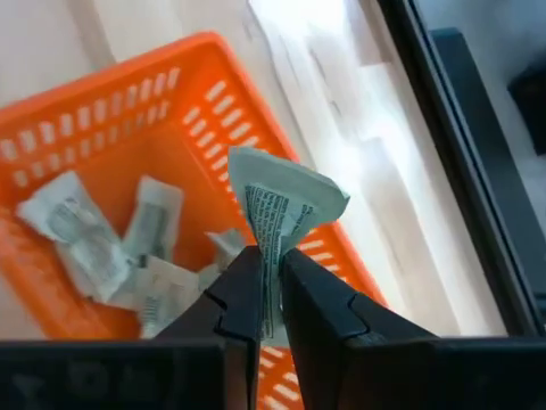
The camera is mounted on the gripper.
Determine whether pixel <60, 320> is positioned farther from the camera than pixel <160, 73>.
No.
I want to know how far pixel <164, 324> is from the camera.
About 16.2 centimeters.
How far is pixel <204, 88> to pixel <60, 320>?
About 11.2 centimeters.
